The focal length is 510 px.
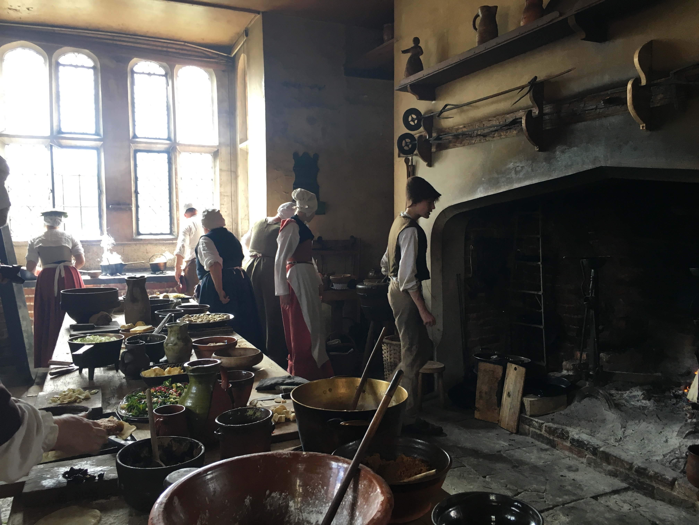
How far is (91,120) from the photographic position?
22.9ft

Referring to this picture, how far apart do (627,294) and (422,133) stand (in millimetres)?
2057

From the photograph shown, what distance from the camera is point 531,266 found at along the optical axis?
464 centimetres

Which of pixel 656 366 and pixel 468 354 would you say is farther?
pixel 468 354

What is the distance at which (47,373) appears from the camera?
95.1 inches

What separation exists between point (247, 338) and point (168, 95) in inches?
178

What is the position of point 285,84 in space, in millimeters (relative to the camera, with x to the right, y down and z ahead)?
(-772, -2139, 6168)

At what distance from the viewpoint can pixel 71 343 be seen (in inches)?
98.5

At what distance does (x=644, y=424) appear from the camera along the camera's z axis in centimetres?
323

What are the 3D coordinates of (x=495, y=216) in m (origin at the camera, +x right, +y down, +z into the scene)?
(1.32, -0.42, 4.64)

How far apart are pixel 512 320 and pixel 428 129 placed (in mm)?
1952

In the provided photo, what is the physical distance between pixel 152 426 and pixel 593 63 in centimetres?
292

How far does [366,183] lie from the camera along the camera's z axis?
6.63 m

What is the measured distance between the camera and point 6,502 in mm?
2064

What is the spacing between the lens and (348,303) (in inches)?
233

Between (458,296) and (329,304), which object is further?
(329,304)

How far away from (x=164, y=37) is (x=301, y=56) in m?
2.19

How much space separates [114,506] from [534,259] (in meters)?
4.06

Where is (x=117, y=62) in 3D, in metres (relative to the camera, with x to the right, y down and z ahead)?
(-3.14, -2.72, 6.95)

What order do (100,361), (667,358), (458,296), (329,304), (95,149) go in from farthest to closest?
(95,149)
(329,304)
(458,296)
(667,358)
(100,361)

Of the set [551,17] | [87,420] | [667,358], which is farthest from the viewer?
[667,358]

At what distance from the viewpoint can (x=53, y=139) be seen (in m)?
6.79

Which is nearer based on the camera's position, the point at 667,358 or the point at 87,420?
the point at 87,420
